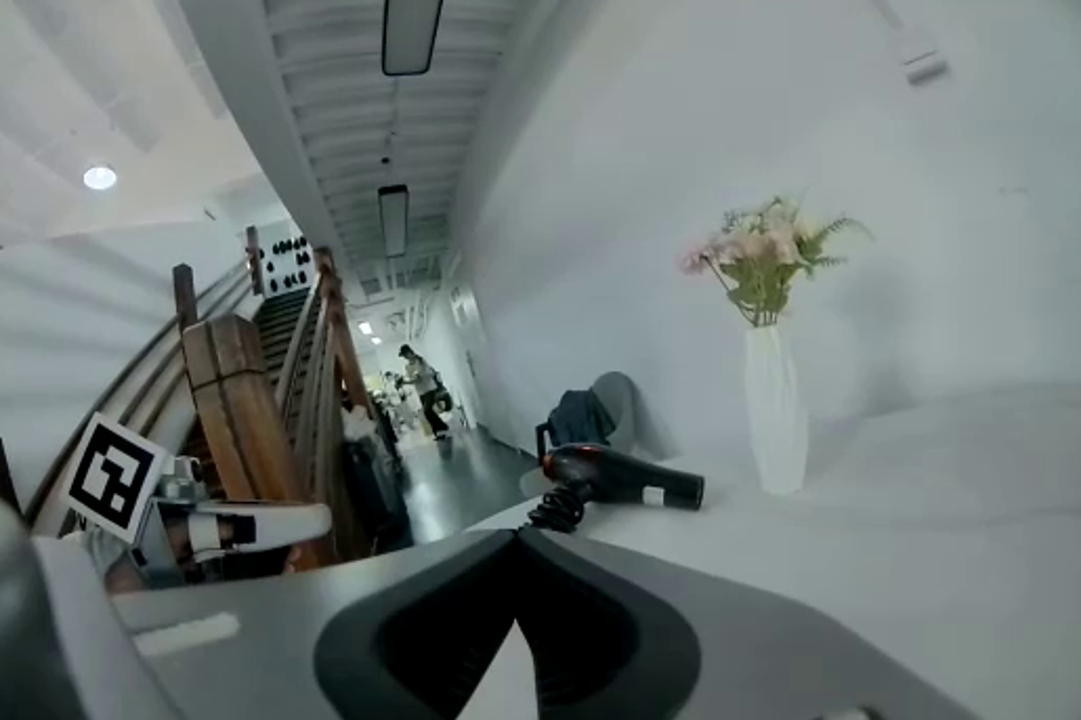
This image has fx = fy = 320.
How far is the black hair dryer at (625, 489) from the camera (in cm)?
41.9
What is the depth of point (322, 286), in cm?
223.5
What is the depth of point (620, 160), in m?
0.916
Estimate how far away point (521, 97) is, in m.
1.249
